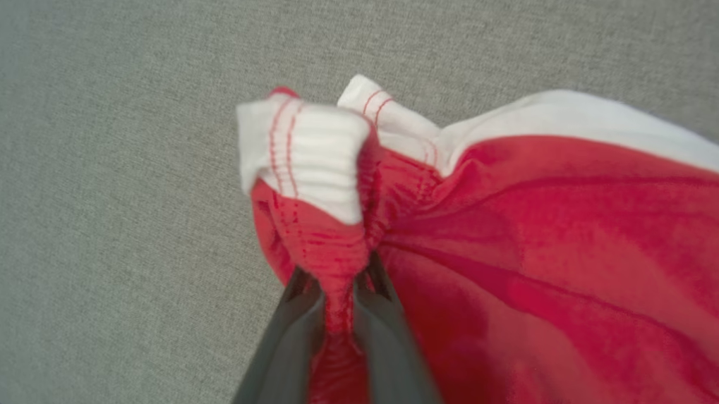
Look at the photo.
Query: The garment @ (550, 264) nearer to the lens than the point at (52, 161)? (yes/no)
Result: Yes
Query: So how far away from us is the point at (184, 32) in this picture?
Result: 19.1 centimeters
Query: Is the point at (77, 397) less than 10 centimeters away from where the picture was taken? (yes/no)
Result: No
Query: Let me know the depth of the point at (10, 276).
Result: 20.8 centimeters
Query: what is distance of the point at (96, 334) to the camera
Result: 18.9 centimeters
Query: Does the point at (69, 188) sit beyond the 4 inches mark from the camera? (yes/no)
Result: Yes
